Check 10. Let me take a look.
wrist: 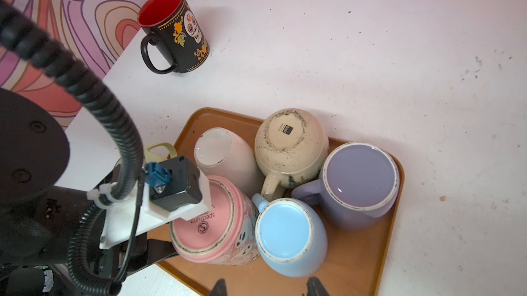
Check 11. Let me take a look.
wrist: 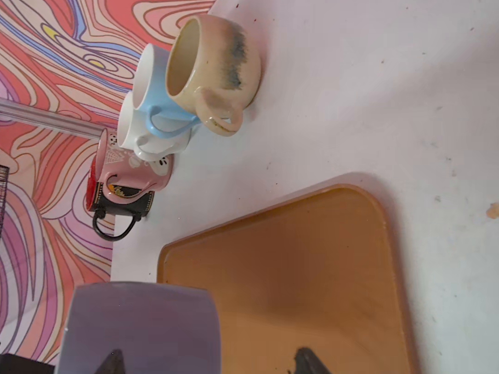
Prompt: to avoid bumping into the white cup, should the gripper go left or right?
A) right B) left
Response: A) right

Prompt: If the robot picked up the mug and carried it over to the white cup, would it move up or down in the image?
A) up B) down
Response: B) down

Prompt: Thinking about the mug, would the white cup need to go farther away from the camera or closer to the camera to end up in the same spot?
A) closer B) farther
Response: A) closer

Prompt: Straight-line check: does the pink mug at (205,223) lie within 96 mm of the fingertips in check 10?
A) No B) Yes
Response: A) No

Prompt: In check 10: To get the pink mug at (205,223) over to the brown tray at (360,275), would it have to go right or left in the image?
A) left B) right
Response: B) right

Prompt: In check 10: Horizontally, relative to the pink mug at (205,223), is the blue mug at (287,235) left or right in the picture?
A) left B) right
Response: B) right

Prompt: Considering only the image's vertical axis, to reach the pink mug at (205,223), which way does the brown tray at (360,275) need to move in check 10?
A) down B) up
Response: B) up

